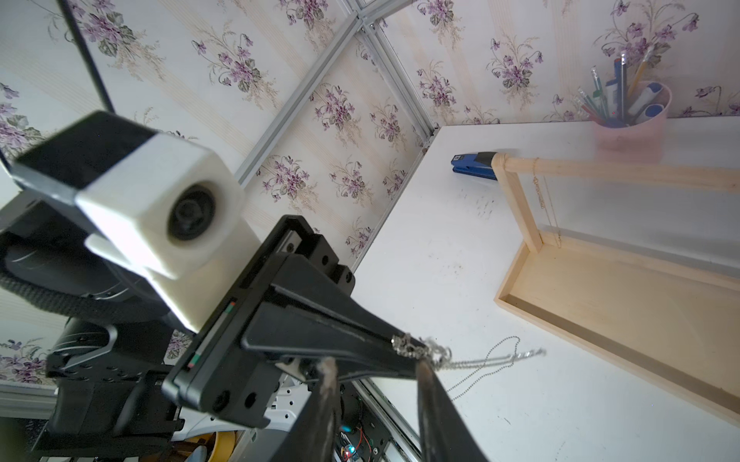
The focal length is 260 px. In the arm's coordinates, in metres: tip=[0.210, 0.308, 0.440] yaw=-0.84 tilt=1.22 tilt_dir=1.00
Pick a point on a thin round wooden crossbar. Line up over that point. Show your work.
Thin round wooden crossbar: pixel (582, 170)
Going straight down, the gripper lands at: (402, 386)
Offset right in the picture: about 0.135 m
Offset up in the picture: about 0.206 m
Picture right, in the arm's axes = (cos(yaw), sin(yaw)) = (cos(-0.84), sin(-0.84)) = (0.667, -0.745)
Picture up, in the arm's axes = (-sin(yaw), cos(yaw)) = (0.745, 0.667)
Move = offset right * picture right + offset up * picture up = 0.135 * (0.667, -0.745) + 0.206 * (0.745, 0.667) = (0.244, 0.037) m
New position = tip + move = (0.210, 0.308) + (0.244, 0.037) = (0.454, 0.345) m
Length of the move = sqrt(0.244^2 + 0.037^2) = 0.247 m
Lined up already (within 0.02 m)? 0.247 >= 0.02, so no
